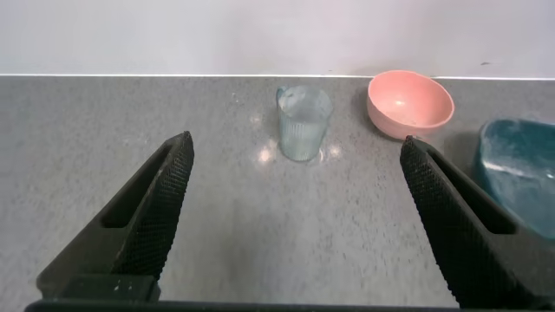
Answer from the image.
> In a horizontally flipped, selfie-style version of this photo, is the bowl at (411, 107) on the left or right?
Left.
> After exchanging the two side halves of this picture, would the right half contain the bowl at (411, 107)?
No.
